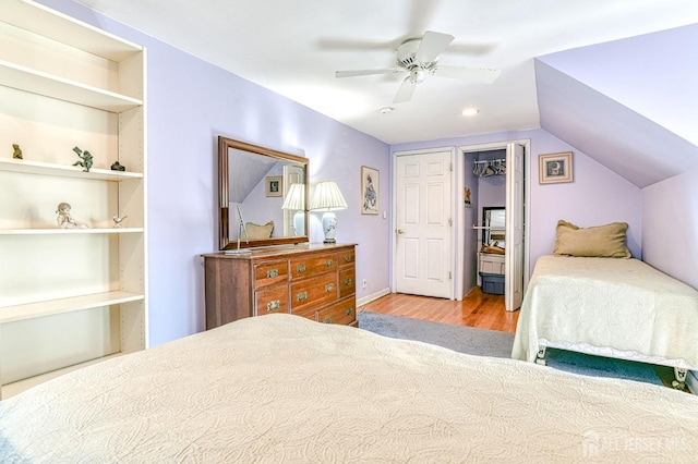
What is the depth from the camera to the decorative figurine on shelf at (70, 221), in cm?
173.1
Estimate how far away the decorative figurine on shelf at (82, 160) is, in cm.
170.1
